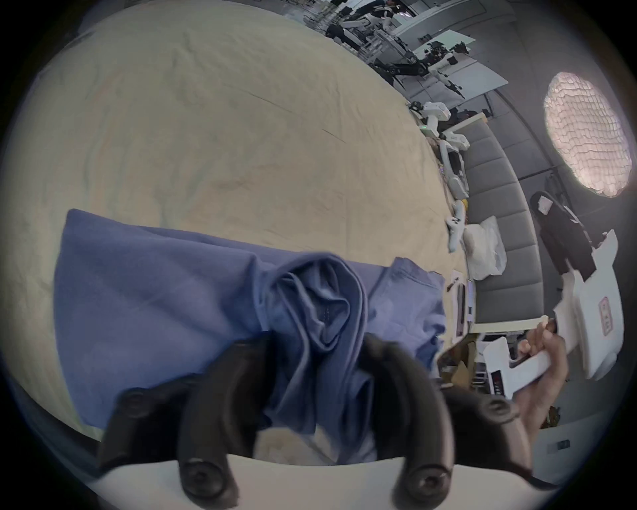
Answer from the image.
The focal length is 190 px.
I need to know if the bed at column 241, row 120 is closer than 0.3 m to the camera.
Yes
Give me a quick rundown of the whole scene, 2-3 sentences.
A wide fisheye view looks over a bed-like surface covered in a pale yellow sheet, with a blue garment lying across the lower part between dark gripper jaws. On the right, a hand holds a white handheld device near a grey padded headboard, with assorted white items along the edge. A bright light shines at the upper right, and more equipment is visible in the background.
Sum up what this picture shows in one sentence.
A dark two-jawed gripper is at a bunched-up blue garment on a pale yellow sheet, with a hand holding a white device off to the right.
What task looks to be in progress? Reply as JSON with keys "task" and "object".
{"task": "handling or folding clothing", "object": "blue garment"}
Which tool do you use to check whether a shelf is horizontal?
A spirit level
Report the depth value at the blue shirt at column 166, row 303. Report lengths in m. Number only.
0.087
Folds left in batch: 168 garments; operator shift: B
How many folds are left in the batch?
168 garments
